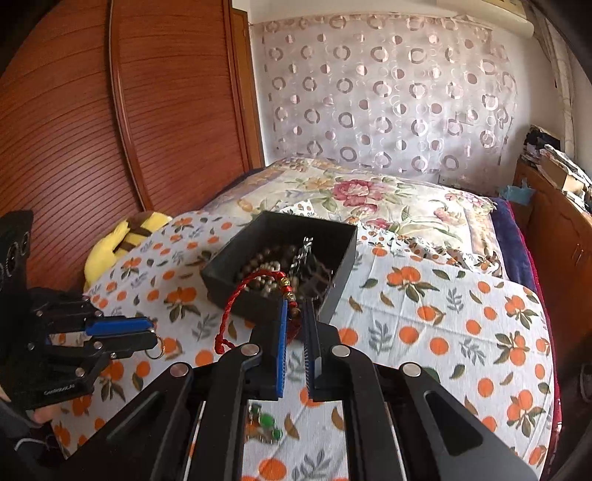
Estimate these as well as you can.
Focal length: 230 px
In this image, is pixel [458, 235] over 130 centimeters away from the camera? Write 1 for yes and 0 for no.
0
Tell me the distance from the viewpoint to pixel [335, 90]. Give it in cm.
161.1 centimeters
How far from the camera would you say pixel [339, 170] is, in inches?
50.9 inches
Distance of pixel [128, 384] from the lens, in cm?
16.2 centimeters
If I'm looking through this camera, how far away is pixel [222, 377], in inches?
2.5 inches
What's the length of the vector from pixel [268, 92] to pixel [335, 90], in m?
0.685 meters
